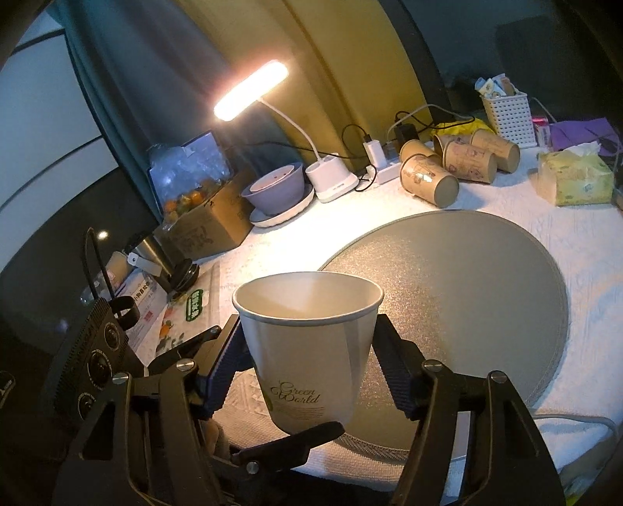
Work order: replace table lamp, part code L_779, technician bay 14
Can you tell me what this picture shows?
A black gripper holds a white paper cup over a table with a round grey mat, a glowing lamp, brown paper cups, a bowl and a tissue pack, with curtains behind.
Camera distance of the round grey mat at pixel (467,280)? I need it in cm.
Around 20.6 centimeters.
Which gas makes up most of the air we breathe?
Nitrogen
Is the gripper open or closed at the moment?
Open, around a paper cup
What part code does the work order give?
The part code is L_779.
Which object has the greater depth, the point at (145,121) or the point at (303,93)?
I think the point at (145,121).
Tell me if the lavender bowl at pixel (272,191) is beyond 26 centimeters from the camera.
Yes
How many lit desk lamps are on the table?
There is one lit desk lamp.
